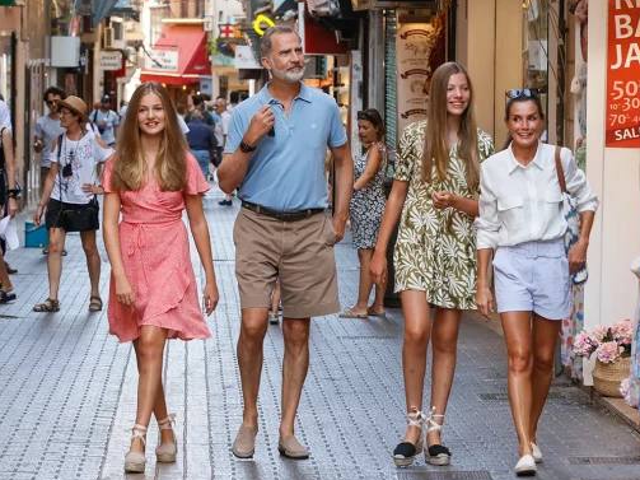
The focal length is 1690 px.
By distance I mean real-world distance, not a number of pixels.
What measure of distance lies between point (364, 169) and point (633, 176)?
4545mm

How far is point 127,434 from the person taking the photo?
29.5 ft

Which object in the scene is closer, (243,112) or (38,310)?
(243,112)

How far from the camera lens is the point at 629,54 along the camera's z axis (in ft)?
32.8

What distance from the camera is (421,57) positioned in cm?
2008

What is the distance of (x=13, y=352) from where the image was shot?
12012 mm

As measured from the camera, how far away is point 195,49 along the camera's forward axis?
3071 inches

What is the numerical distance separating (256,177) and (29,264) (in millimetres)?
11174

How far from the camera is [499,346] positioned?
40.9 feet

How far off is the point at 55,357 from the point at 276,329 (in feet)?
7.58

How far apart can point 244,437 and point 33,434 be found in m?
1.27

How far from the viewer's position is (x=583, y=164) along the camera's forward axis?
34.0ft

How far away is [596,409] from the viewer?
9.80m

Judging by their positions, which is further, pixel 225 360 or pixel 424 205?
pixel 225 360

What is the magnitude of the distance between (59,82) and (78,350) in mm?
31482

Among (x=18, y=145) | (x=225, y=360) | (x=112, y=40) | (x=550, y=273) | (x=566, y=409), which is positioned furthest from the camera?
(x=112, y=40)

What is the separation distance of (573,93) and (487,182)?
2.97 metres

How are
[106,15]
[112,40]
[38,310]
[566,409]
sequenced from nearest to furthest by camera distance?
[566,409]
[38,310]
[106,15]
[112,40]

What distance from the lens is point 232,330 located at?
44.5ft

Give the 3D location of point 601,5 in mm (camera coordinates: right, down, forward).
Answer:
(1658, -1380, 9952)

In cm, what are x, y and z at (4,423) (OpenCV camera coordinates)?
(-172, 100, 923)

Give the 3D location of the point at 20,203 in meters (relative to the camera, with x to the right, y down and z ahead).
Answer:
(-5.00, -0.62, 28.35)

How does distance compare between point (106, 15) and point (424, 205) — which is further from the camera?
point (106, 15)
